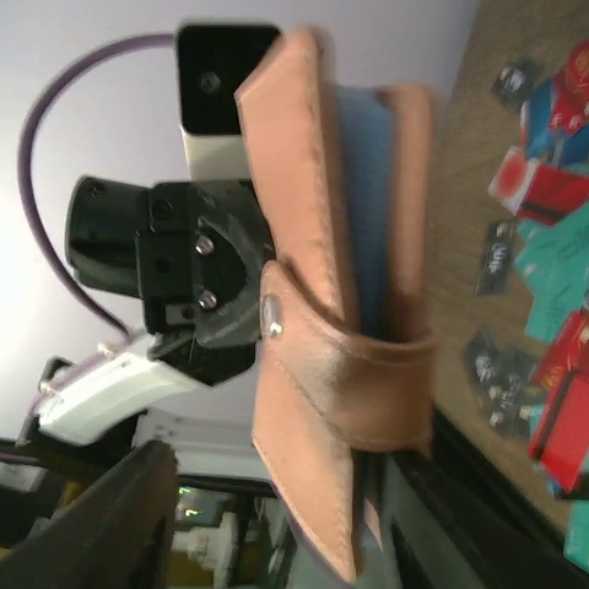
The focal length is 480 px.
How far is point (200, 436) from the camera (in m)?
0.511
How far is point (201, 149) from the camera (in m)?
0.200
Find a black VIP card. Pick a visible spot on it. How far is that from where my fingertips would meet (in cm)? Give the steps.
Where the fingertips would meet: at (278, 467), depth ≈ 9.5 cm
Black VIP card: at (497, 252), depth ≈ 52.5 cm
Forward = object depth − fingertip depth = 52.5 − 9.5 = 43.0 cm
Right of the fingertips ≈ 24.9 cm
Down from the fingertips ≈ -8.1 cm
Total distance = √(forward² + right² + down²) = √(43.0² + 24.9² + (-8.1)²) = 50.3 cm
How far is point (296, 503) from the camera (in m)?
0.115
